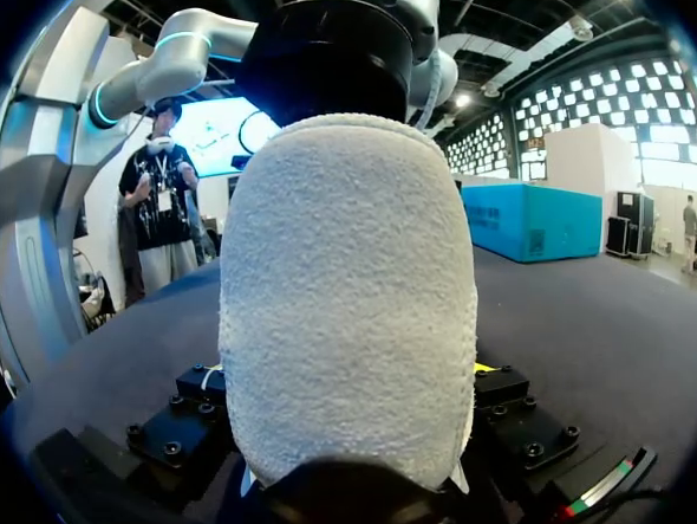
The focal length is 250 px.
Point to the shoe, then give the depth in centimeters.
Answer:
(350, 293), 4.6 centimeters

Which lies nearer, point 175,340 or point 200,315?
point 175,340

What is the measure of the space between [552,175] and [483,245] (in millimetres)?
5731

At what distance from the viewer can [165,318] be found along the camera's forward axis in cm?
23.6

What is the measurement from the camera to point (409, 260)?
0.157 ft

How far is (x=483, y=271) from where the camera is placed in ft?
1.131

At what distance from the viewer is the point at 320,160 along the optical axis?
49 millimetres

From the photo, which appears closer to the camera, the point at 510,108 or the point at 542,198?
the point at 542,198

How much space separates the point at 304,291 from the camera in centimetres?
4.7

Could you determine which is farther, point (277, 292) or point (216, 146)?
point (216, 146)

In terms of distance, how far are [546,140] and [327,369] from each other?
254.62 inches

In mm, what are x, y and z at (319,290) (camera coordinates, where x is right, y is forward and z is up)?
(-5, 46, -5)

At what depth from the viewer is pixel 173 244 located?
1195 millimetres

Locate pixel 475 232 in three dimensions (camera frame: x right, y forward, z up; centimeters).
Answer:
(29.7, 52.7, 7.0)

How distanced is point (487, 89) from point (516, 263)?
654.0 cm

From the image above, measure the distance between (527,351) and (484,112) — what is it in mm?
7796

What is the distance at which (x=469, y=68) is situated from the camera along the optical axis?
3927 mm

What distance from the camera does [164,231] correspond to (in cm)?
113.1
